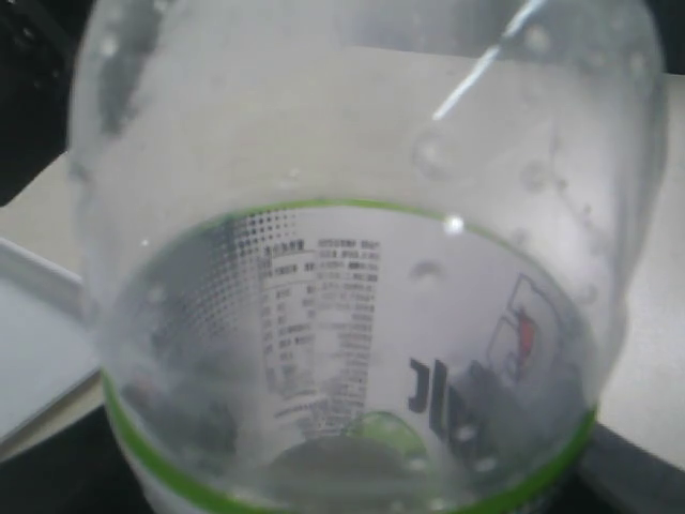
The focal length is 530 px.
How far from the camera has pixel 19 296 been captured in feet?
1.030

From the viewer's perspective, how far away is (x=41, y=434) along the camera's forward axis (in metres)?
0.234

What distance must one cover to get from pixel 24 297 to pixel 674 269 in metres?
0.389

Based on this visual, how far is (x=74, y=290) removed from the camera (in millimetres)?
318

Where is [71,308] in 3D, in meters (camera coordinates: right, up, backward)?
(-0.154, -0.043, -0.305)

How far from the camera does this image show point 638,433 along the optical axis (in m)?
0.226

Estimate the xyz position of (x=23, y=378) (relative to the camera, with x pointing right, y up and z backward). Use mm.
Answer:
(-154, -71, -259)

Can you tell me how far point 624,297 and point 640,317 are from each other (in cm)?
1.7

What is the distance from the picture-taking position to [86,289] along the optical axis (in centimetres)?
32.2

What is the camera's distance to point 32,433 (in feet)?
0.770

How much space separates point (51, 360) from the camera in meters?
0.269

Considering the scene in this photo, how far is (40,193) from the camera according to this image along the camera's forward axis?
1.426ft

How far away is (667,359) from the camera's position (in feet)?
0.857

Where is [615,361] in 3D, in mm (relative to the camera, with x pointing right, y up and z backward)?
(136, -63, -263)
